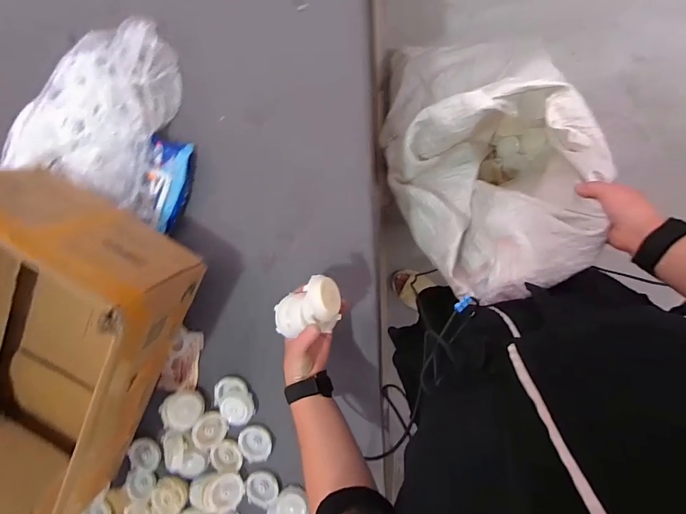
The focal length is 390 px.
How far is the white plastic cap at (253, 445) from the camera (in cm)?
67.1
